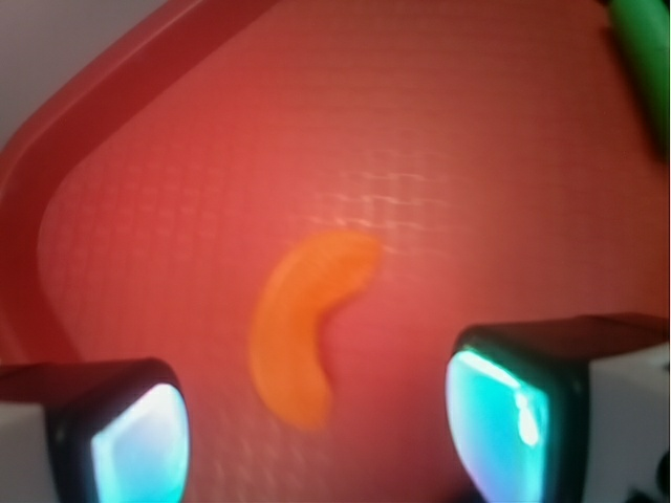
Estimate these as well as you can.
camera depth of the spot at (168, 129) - 13.1 cm.
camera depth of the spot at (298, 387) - 11.1 cm.
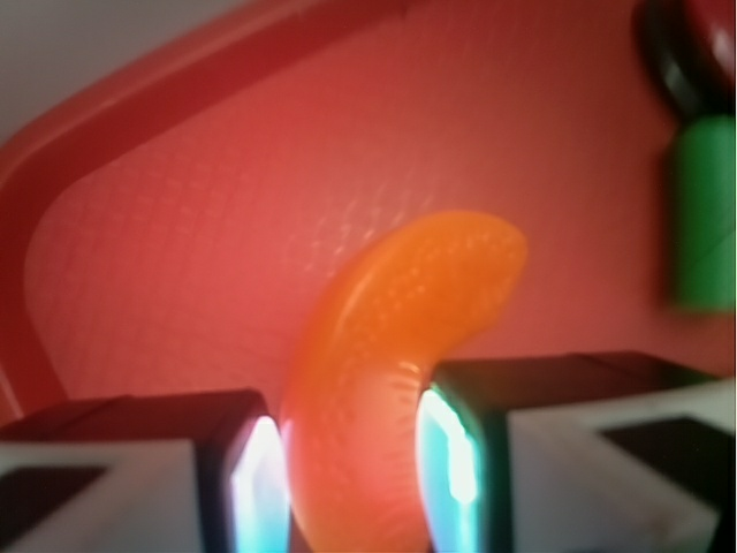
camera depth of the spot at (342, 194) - 13.5 cm.
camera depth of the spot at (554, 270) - 13.7 cm.
